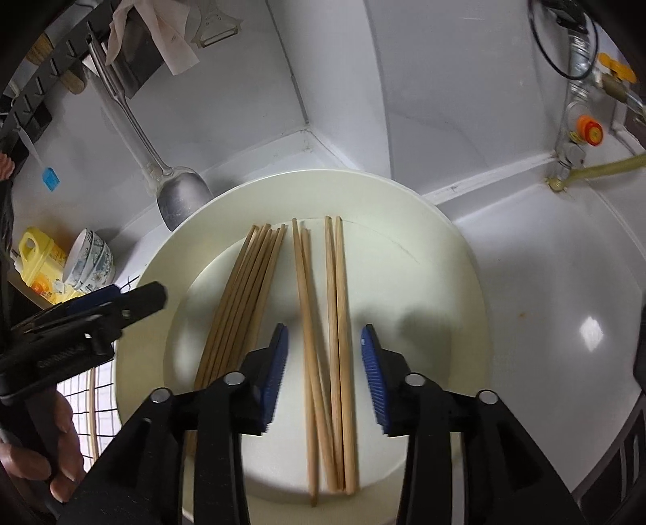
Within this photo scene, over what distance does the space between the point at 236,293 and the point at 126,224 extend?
0.367 metres

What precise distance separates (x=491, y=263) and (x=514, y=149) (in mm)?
155

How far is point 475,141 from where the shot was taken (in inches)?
7.30

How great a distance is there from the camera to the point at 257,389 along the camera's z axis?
7.6 cm

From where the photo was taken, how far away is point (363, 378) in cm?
16.4

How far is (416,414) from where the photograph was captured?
64 millimetres

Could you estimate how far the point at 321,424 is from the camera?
0.151m

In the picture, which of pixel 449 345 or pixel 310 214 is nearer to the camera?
pixel 449 345

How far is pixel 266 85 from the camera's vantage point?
11.86 inches

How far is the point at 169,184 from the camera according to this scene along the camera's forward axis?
0.966ft

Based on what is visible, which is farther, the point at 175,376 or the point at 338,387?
the point at 175,376

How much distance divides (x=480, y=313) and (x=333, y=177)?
0.164 m

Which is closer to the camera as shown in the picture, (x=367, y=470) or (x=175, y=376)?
(x=367, y=470)

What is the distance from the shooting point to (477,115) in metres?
0.162

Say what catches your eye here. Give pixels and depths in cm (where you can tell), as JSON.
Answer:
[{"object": "yellow container", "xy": [38, 258]}, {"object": "looser group", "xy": [335, 347], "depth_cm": 17.9}, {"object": "cream plate", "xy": [436, 282], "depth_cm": 18.0}, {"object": "metal spatula", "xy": [181, 198], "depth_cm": 30.7}]

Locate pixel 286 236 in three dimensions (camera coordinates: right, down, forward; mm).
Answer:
(-39, -40, 253)

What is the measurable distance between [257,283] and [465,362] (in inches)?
7.27

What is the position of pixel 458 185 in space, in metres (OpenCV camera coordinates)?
(0.140, -0.094, 0.219)
